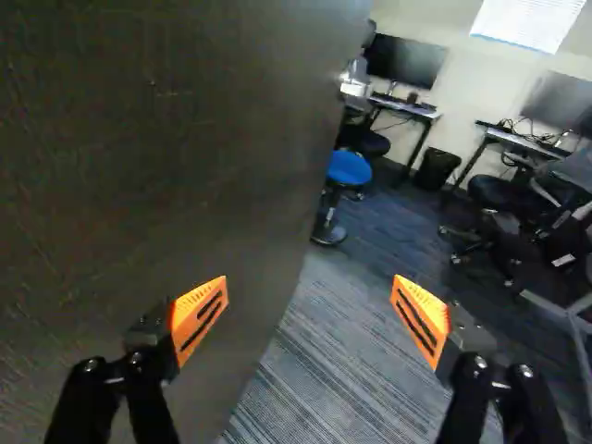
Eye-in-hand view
Q1. What's the distance from my viewpoint to pixel column 440, row 352 (metres)?
A1. 0.12 metres.

Q2. depth from camera for the black bin at column 437, row 170
Answer in metres.
A2. 2.40 metres.

Q3. What's the 3D distance the blue stool at column 349, row 168 to pixel column 495, row 174 (metres)?
A3. 2.02 metres.

Q4. Measure the straight-line distance from pixel column 330, row 395 to the black bin at column 437, row 170. Answer in metres.
A4. 2.41 metres.

Q5. i need the depth for the blue stool at column 349, row 168
Answer in metres.
A5. 1.26 metres.

Q6. In terms of distance to the camera, which is greater: pixel column 412, row 30 or pixel column 545, row 108?
A6. Pixel column 412, row 30.

Q7. Depth to pixel column 371, row 68, please. Answer in metres.
A7. 2.46 metres.

